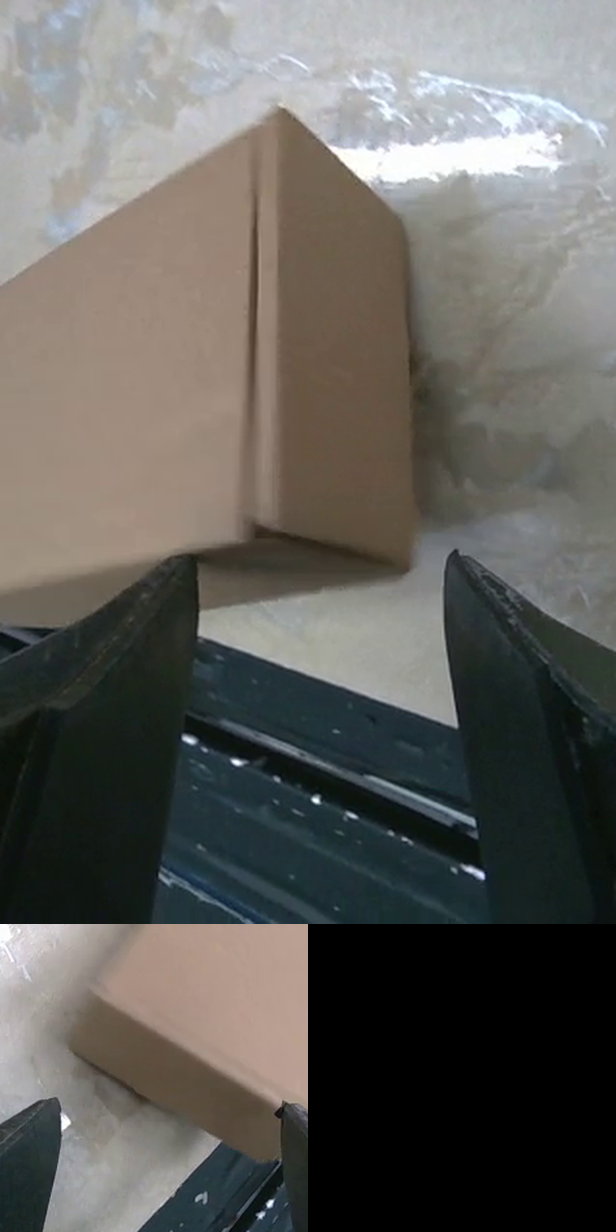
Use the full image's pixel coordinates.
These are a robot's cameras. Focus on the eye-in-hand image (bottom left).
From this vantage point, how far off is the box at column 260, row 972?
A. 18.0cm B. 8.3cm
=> A. 18.0cm
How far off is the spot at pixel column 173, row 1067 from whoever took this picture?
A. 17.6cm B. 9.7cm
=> A. 17.6cm
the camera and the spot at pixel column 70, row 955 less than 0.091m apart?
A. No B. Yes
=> A. No
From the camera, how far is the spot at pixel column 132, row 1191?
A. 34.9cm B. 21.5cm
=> B. 21.5cm
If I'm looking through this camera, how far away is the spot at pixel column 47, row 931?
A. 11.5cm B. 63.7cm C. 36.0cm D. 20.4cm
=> D. 20.4cm
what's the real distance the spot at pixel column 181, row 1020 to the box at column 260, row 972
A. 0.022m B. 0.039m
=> B. 0.039m
